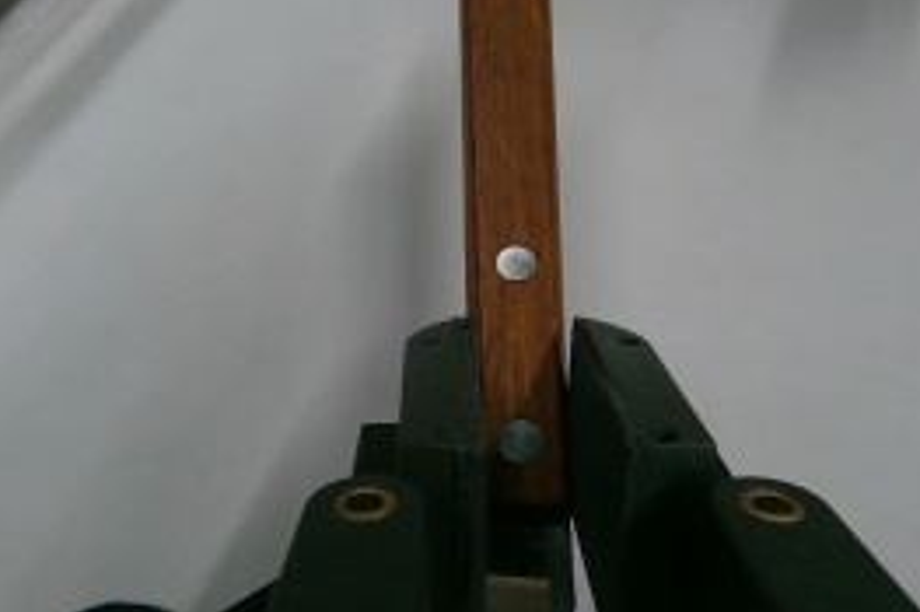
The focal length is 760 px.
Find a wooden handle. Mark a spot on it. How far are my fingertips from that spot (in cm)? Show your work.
Where the fingertips would meet: pixel (524, 378), depth ~ 11.2 cm
Wooden handle: pixel (512, 299), depth ~ 9.6 cm
Ahead = object depth - fingertip depth = 9.6 - 11.2 = -1.6 cm
Right of the fingertips ~ -0.3 cm
Down from the fingertips ~ -1.1 cm
Total distance = sqrt(ahead**2 + right**2 + down**2) = sqrt((-1.6)**2 + (-0.3)**2 + (-1.1)**2) = 2.0 cm
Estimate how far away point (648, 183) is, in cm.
17.0
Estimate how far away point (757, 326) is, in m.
0.155
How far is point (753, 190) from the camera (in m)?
0.172
